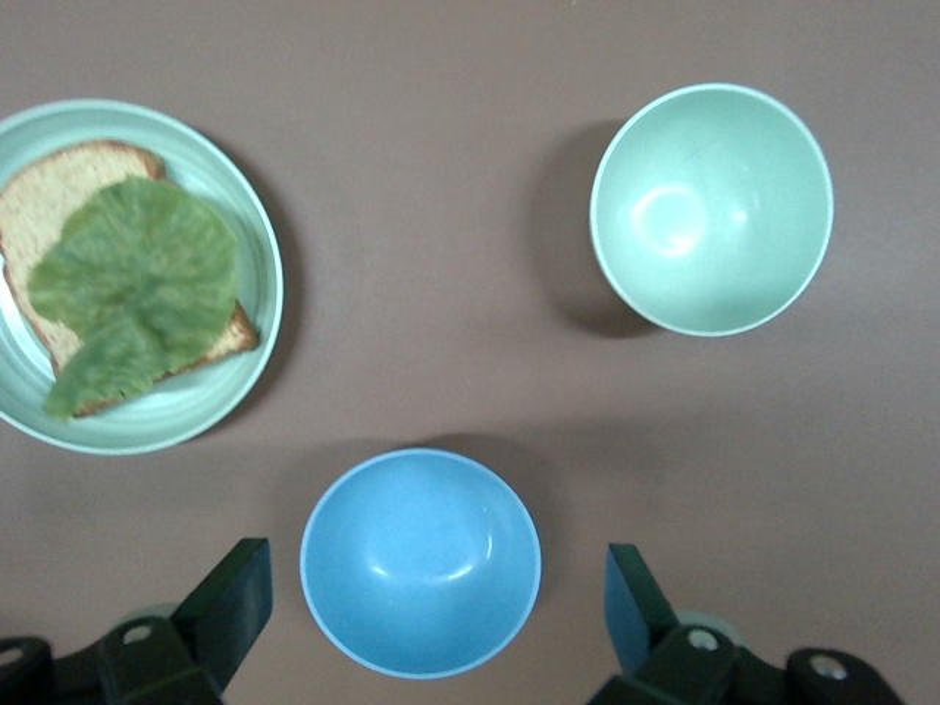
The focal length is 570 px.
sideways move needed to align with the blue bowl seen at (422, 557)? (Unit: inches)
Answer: 0.9 in to the left
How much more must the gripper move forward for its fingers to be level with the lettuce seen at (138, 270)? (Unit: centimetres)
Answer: approx. 16.3 cm
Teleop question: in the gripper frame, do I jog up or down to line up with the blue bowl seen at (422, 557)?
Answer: down
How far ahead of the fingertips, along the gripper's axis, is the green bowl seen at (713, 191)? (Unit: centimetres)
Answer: approx. 19.9 cm
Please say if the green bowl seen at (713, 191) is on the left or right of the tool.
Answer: right
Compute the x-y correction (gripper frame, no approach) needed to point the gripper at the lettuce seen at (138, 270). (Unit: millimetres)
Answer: 179 mm to the left; 98 mm up
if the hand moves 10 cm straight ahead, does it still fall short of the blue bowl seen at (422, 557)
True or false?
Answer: true
